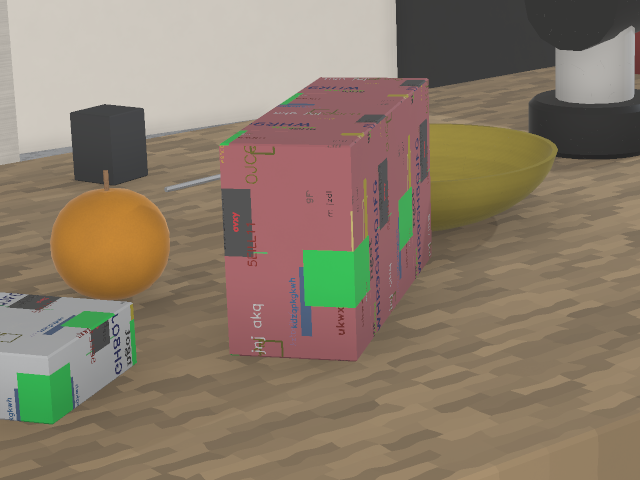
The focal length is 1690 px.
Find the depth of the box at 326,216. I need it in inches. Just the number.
28.8
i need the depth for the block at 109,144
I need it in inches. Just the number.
43.1
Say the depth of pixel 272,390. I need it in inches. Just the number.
28.1
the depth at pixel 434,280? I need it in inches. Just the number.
34.1
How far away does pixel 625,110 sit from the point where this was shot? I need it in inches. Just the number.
44.1
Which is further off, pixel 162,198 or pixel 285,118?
pixel 162,198
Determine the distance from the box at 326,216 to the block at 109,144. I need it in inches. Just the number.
15.5
